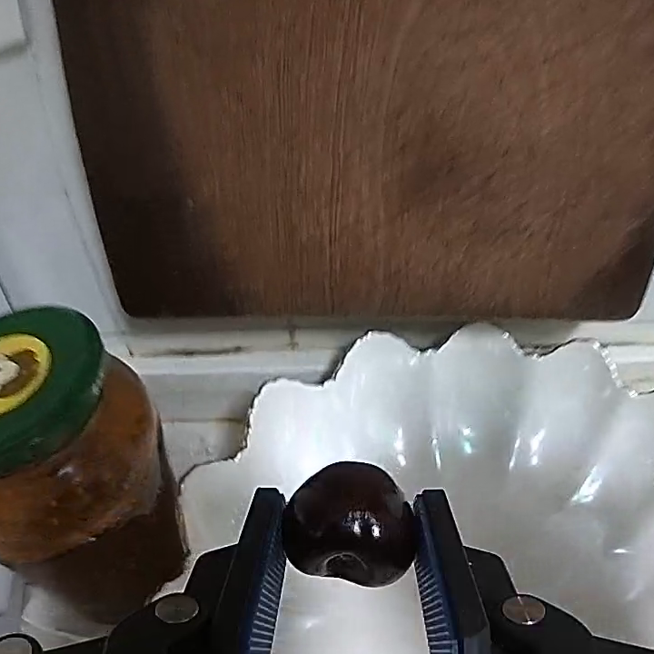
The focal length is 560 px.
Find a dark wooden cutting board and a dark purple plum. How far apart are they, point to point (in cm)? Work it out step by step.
Dark wooden cutting board: pixel (383, 37), depth ≈ 18.1 cm
Dark purple plum: pixel (349, 534), depth ≈ 11.0 cm
Offset across the image ≈ 15.5 cm
Depth offset = 18.1 - 11.0 = 7.1 cm
Total distance = √(offset across the image² + depth offset²) = √(15.5² + 7.1²) = 17.0 cm
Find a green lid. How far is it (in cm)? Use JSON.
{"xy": [14, 388], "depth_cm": 17.4}
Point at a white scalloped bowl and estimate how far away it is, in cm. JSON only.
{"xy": [538, 473], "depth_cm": 30.2}
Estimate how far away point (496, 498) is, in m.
0.296
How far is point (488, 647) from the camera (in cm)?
6.9
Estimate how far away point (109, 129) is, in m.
0.203
